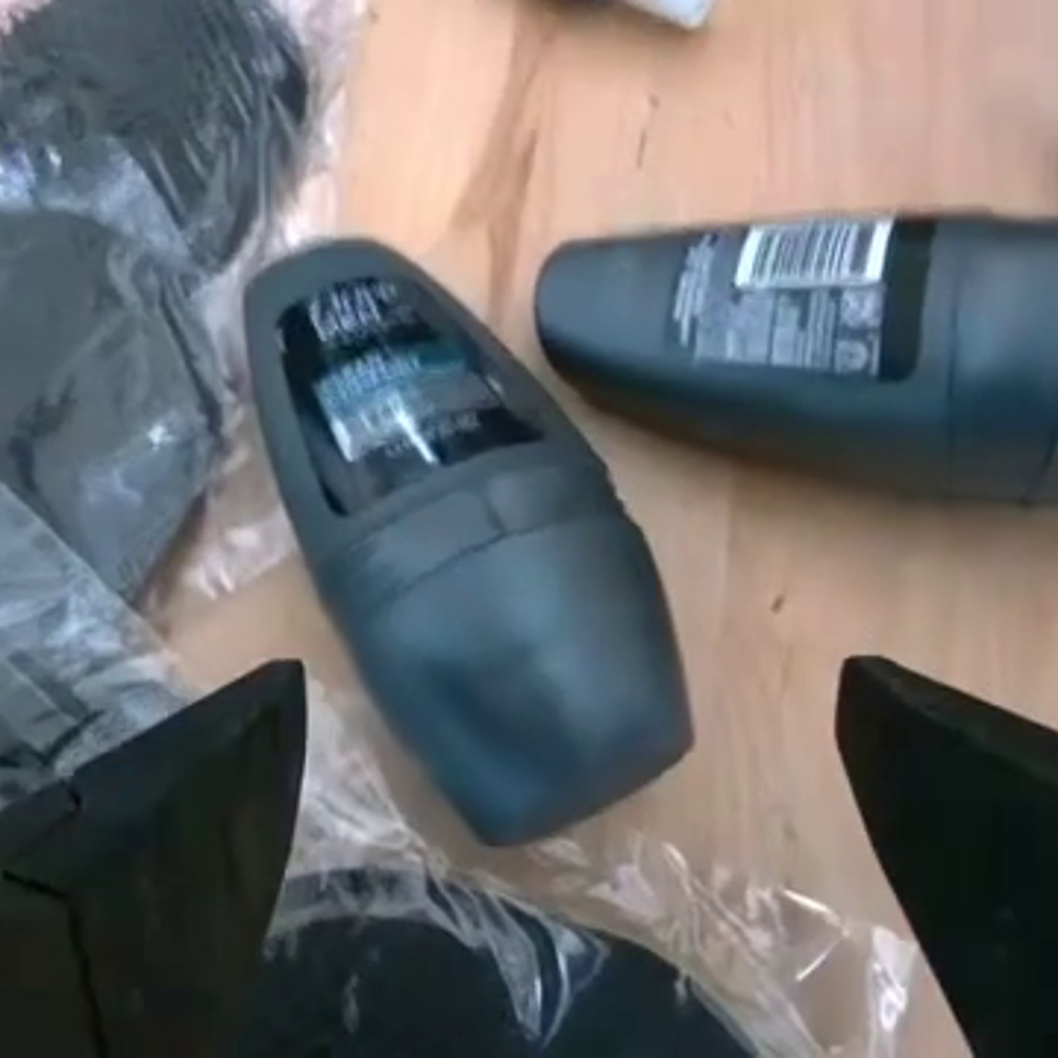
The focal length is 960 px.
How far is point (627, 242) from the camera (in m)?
0.168
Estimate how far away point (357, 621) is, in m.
0.130
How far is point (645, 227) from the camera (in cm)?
19.5
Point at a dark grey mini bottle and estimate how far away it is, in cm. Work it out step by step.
Location: (477, 548)
Edge pixels: (321, 597), (595, 455)
Apparent size = sqrt((595 - 321)^2 + (597 - 455)^2) = 309 px
True size: about 4.5 cm
Depth = focal length * true size / apparent size = 960 * 4.5 / 309 = 14.0 cm
